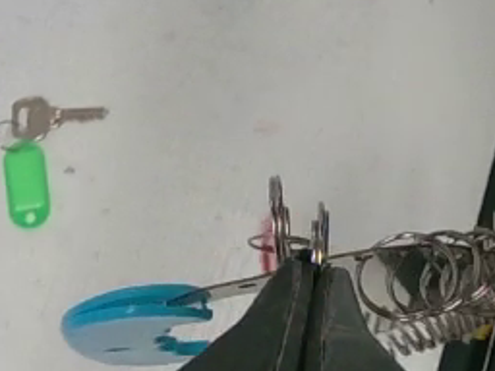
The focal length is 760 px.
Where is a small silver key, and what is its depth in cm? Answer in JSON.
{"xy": [33, 116], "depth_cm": 42.3}
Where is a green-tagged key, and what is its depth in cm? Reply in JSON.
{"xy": [26, 174], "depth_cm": 41.6}
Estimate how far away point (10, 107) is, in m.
0.425
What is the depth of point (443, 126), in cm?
42.1
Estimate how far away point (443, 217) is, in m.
0.412
